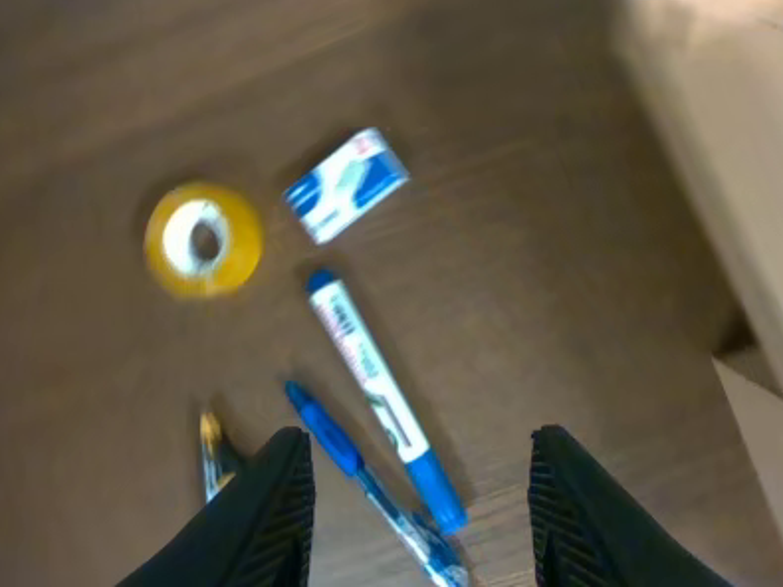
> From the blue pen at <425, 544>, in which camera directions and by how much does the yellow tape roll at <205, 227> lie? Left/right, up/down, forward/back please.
11.7 centimetres left, then 15.4 centimetres up, then 2.9 centimetres forward
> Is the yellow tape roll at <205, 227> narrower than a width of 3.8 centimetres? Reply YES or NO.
NO
